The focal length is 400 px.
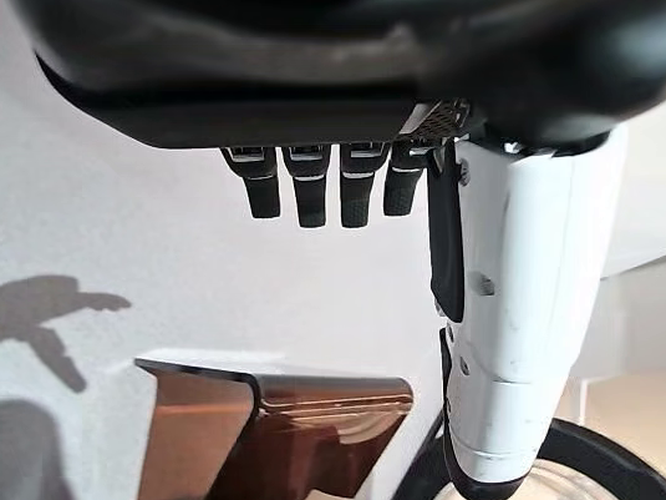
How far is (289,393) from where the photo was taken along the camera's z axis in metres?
0.412

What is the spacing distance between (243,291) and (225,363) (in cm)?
15.2

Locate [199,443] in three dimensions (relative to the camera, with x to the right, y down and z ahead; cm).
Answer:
(-21.7, 31.2, 64.3)

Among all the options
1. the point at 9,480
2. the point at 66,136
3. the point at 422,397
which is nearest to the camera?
the point at 9,480

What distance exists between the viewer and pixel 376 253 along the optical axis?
1.202m

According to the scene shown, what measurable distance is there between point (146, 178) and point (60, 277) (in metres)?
0.242

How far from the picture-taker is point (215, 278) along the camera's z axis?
2.567ft

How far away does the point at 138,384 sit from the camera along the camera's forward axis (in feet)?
1.993

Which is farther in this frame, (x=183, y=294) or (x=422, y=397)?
(x=422, y=397)

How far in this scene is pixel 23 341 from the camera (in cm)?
52.3

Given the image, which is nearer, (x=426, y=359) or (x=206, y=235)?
(x=206, y=235)

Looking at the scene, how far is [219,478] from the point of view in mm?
400

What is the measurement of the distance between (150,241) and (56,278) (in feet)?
0.525

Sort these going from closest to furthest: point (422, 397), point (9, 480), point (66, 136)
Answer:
1. point (9, 480)
2. point (66, 136)
3. point (422, 397)

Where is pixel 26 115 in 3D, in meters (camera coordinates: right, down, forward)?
(-0.492, -0.216, 0.635)

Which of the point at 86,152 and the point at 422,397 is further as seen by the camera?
the point at 422,397

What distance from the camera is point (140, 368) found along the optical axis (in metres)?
0.617

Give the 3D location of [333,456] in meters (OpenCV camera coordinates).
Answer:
(-0.001, 0.274, 0.529)

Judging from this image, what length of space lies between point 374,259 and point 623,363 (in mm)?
735

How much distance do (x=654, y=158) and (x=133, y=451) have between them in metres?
1.778

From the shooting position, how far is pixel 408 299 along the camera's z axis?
1.264 m

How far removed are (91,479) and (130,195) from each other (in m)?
0.444

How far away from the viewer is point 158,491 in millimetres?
578
